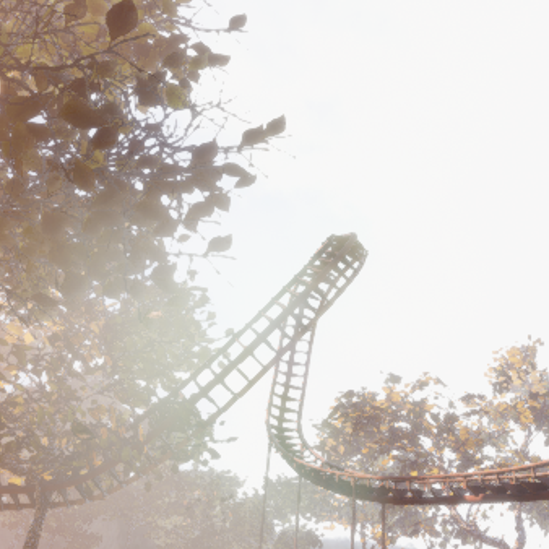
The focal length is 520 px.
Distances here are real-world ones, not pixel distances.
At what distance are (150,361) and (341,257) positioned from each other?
10754 mm

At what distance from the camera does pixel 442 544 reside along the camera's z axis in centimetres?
6542

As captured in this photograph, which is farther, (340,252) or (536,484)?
(340,252)

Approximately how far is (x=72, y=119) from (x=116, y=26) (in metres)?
1.15

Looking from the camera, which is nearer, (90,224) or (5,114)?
(5,114)

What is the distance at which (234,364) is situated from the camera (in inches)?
911

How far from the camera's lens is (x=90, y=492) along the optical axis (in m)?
27.8

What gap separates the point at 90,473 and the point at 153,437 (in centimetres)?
325

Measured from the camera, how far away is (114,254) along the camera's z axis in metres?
8.20

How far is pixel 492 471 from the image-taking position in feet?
62.4

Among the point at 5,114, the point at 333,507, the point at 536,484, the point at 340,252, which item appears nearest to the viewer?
the point at 5,114

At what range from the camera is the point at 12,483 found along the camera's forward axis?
969 inches

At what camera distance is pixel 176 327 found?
92.5 ft

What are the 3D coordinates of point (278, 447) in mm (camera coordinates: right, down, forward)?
(322, 10018, 29046)

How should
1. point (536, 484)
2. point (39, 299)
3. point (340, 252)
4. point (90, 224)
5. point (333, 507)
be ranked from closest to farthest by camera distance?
point (90, 224), point (39, 299), point (536, 484), point (340, 252), point (333, 507)

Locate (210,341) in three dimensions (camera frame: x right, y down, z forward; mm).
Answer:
(-3457, 3911, 29073)

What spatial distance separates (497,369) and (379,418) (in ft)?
85.5

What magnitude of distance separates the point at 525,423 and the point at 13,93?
69.9 meters

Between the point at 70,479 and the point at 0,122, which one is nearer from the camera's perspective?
the point at 0,122

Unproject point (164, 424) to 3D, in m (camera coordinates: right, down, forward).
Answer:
(-4.72, 6.71, 22.74)

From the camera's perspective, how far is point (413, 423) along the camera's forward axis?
52.4 meters

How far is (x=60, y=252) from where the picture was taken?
26.7ft

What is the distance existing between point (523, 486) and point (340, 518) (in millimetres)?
62481
